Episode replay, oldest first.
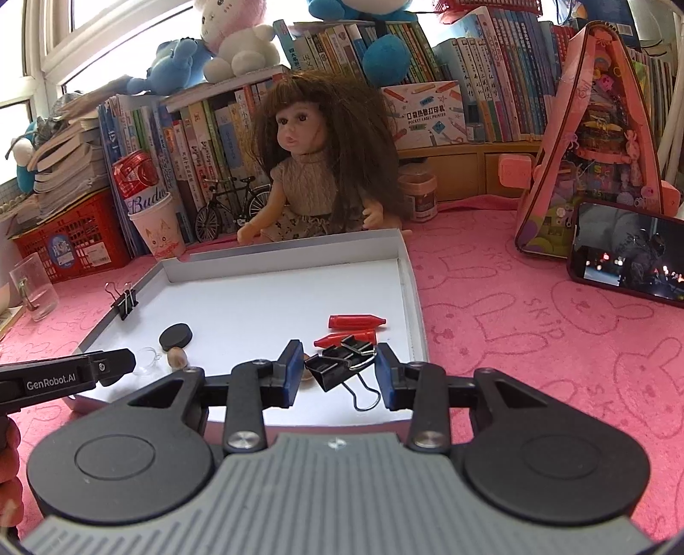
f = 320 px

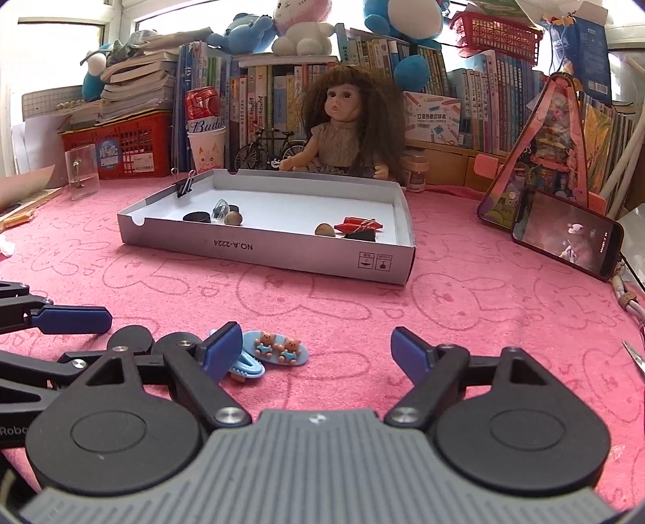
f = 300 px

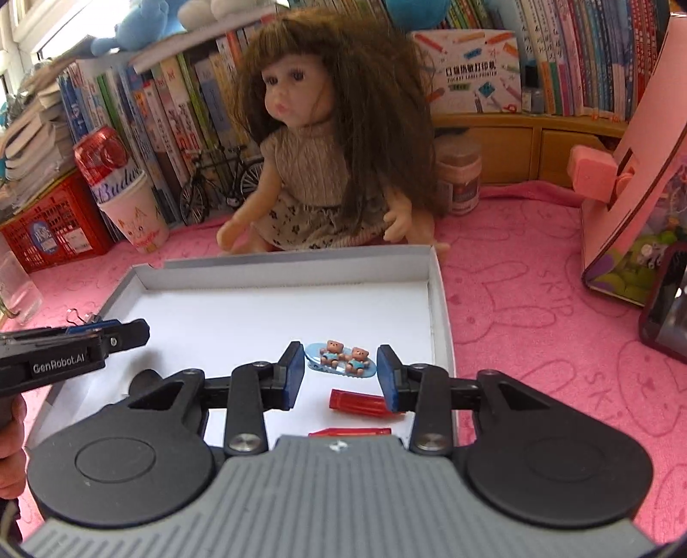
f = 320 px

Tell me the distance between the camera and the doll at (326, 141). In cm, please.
26
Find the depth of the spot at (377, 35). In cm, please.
20
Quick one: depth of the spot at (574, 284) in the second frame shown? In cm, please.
25
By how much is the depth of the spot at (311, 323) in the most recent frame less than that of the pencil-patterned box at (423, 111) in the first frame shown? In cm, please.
17
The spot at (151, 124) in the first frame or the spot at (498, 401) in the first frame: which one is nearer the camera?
spot at (498, 401) in the first frame
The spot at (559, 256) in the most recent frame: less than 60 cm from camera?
Yes
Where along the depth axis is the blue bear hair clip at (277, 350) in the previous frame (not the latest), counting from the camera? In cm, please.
16
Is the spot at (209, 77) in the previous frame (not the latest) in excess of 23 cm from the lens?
Yes
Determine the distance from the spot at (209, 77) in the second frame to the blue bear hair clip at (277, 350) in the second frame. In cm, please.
61
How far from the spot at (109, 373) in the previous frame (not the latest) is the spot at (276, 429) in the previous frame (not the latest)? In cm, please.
5
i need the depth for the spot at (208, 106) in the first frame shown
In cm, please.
43
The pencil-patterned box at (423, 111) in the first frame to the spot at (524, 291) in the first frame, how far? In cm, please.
30
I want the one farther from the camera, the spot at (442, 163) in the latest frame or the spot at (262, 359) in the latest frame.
spot at (442, 163) in the latest frame
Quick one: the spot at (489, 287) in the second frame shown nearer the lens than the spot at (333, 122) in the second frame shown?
Yes
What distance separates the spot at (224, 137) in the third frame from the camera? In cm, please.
37
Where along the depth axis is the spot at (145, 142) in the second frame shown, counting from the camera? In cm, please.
56
